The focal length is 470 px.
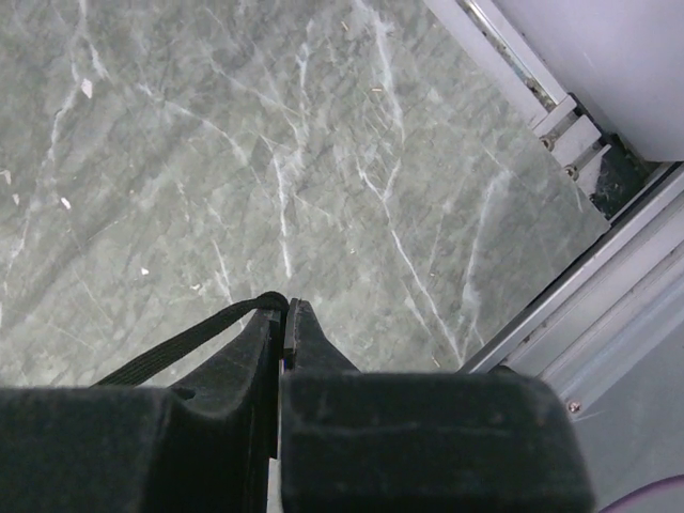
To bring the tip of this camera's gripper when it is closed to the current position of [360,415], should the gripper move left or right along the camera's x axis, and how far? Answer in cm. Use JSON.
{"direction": "right", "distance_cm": 1.8}

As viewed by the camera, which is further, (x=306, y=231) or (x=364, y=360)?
(x=364, y=360)

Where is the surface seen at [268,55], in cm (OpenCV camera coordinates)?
(-4.8, -13.1, 29.6)

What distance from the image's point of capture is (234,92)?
0.297 m

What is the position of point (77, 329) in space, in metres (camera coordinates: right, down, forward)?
(-0.182, 0.050, 0.305)

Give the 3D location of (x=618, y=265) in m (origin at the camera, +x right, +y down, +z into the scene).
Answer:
(0.202, 0.007, 0.354)

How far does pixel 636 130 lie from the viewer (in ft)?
1.155

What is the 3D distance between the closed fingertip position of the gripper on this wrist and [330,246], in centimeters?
17.6

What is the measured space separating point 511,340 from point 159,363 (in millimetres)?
255

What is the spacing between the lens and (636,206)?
35.7 centimetres

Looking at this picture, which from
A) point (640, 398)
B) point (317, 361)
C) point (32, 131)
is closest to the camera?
point (317, 361)

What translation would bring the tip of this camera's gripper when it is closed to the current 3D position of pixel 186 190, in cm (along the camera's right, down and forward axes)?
(-8.7, -6.2, 15.3)

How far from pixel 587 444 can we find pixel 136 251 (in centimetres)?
36.7

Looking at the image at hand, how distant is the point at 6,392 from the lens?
1.29 inches

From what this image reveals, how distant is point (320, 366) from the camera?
3.56 inches

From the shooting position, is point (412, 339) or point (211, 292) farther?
point (412, 339)

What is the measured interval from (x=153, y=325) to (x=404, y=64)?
0.805ft

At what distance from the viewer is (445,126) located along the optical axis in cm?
32.1

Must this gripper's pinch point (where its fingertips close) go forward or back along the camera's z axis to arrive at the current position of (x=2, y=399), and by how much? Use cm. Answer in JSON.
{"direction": "back", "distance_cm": 11.6}

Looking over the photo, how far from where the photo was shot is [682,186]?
35.1 cm

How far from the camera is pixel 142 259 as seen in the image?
30.4cm

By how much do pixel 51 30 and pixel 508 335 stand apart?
1.220 feet

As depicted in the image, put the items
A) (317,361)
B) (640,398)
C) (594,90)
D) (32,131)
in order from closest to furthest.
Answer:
(317,361), (32,131), (594,90), (640,398)

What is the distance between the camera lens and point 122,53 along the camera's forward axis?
28.3cm

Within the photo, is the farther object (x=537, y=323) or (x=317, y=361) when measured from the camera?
(x=537, y=323)

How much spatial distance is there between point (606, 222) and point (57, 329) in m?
0.396

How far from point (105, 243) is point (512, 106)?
0.959ft
